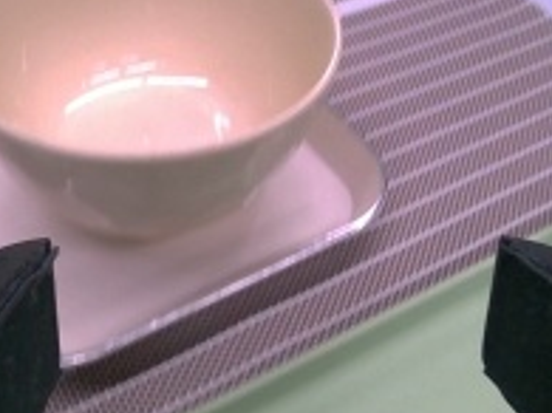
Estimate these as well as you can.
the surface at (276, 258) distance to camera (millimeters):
212
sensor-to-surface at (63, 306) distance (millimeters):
191
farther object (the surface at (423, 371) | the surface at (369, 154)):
surface at (369, 154)
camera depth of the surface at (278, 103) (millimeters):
228
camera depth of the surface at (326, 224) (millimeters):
225
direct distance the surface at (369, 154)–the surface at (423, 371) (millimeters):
79
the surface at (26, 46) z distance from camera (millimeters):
209
